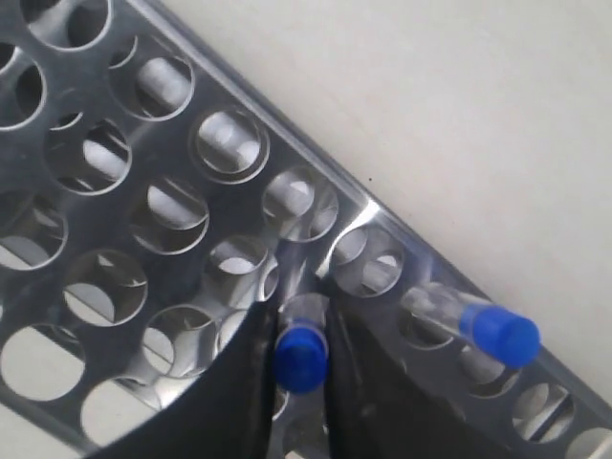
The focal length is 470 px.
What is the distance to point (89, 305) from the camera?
132 millimetres

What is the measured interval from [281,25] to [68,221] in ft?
0.434

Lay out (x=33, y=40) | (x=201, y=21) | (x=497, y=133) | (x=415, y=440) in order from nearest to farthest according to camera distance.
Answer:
(x=415, y=440) < (x=33, y=40) < (x=201, y=21) < (x=497, y=133)

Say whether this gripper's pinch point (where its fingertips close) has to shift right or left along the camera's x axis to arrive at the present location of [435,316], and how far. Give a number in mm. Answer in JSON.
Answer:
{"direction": "right", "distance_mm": 38}

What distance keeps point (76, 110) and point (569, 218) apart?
0.231 m

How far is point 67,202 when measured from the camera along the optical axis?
0.126m

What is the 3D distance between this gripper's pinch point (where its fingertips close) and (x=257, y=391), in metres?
0.044

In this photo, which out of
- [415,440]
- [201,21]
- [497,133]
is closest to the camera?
[415,440]

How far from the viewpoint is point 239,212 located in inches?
5.28

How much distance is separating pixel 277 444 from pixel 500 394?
72 millimetres

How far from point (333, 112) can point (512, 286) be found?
0.129 m

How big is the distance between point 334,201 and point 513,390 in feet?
0.277

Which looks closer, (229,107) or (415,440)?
(415,440)

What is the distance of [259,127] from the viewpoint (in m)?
0.130

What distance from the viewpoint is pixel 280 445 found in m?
0.145

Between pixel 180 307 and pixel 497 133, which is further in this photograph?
pixel 497 133

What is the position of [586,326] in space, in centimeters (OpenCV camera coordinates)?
(15.0, 6.2, 25.4)

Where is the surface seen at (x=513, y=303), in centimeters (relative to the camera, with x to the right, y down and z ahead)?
(10.9, 4.9, 24.7)

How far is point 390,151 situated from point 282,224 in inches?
4.23

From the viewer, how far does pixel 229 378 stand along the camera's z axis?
8.0cm

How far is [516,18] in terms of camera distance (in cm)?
22.7

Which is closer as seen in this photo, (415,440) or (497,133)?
(415,440)

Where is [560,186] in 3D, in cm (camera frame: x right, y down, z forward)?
(13.0, -1.2, 24.1)

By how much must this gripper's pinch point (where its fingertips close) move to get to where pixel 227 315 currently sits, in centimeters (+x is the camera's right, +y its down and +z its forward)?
(-2.2, -0.1, 1.9)

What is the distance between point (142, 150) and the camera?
0.419ft

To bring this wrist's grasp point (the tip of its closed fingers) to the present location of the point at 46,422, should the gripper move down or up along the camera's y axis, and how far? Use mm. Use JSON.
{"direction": "down", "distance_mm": 27}

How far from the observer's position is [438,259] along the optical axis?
0.143 metres
